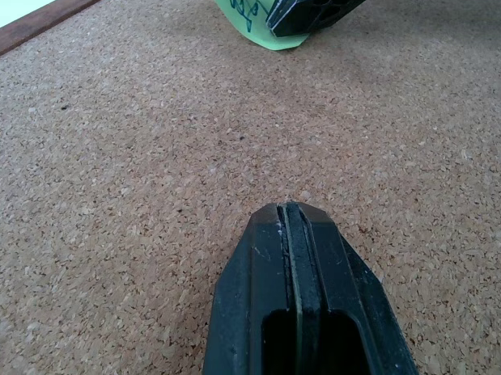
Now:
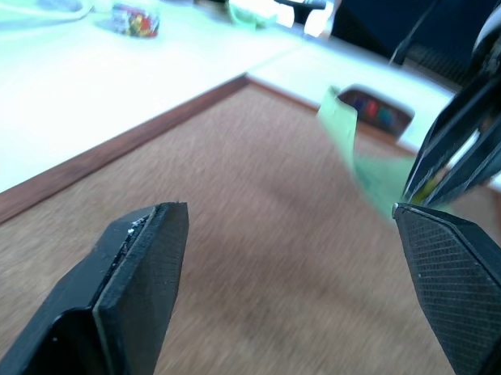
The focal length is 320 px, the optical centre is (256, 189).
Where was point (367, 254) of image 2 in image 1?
[378, 77]
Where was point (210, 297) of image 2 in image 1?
[175, 132]
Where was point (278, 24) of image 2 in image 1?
out of view
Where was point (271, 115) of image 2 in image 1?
out of view
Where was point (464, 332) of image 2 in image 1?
on the gripper
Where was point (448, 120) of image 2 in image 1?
out of view
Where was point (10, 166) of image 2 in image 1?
out of view
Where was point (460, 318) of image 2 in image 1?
on the gripper
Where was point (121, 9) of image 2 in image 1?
out of view
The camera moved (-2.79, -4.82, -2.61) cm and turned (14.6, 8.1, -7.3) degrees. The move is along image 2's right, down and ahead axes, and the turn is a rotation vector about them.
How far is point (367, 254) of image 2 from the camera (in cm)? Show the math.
Match in image 1: (378, 77)
Lens distortion: small
With the camera's turn undone = (378, 77) rotated by (-14.6, -8.1, 7.3) degrees = (331, 177)
Parallax in y = 177 - 254 = -77 px
Pixels from centre = 177 - 189 = -12 px
Depth = (focal length * move down - pixels from centre * move ahead) / parallax = (320 * (-4.82) - (-12) * (-2.61)) / (-77) = (-1542.4 - 31.32) / (-77) = -1573.72 / (-77) = 20.4 cm
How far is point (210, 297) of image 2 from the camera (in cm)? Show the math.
Match in image 1: (175, 132)
Lens distortion: small
With the camera's turn undone = (175, 132) rotated by (-14.6, -8.1, 7.3) degrees = (130, 200)
Parallax in y = 200 - 297 = -97 px
Pixels from centre = 200 - 189 = 11 px
Depth = (focal length * move down - pixels from centre * move ahead) / parallax = (320 * (-4.82) - 11 * (-2.61)) / (-97) = (-1542.4 - (-28.71)) / (-97) = -1513.69 / (-97) = 15.6 cm
